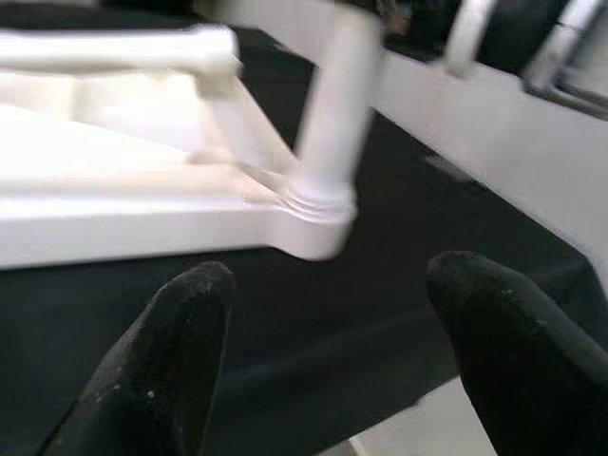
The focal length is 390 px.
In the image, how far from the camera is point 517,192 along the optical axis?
453 millimetres

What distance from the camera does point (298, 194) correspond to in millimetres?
273

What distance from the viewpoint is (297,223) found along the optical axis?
284 mm

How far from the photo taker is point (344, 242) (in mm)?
316

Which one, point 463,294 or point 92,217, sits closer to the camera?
point 463,294

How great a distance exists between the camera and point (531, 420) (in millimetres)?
64

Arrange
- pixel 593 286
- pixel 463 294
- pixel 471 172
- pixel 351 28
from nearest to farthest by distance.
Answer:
pixel 463 294 < pixel 351 28 < pixel 593 286 < pixel 471 172

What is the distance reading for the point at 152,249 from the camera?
269 millimetres

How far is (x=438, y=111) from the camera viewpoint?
0.532 m

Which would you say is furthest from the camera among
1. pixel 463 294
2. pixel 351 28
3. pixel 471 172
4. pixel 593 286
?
pixel 471 172

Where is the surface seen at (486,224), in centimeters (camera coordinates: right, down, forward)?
(19.4, -0.3, 41.0)

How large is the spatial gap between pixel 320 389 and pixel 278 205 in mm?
128

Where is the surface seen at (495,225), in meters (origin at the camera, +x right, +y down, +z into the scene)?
(0.204, -0.002, 0.412)

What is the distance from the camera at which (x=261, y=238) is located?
11.59 inches

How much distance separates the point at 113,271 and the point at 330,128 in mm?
174

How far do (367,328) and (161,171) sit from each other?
0.570 feet

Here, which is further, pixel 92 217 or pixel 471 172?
pixel 471 172

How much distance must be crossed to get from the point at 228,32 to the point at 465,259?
43.8 cm

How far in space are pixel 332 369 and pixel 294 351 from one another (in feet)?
0.098

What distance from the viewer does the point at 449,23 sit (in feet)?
0.651

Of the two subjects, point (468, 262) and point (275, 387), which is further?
point (275, 387)

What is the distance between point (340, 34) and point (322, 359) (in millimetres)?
200

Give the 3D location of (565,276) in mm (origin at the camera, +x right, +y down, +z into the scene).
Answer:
(251, 48, 368)
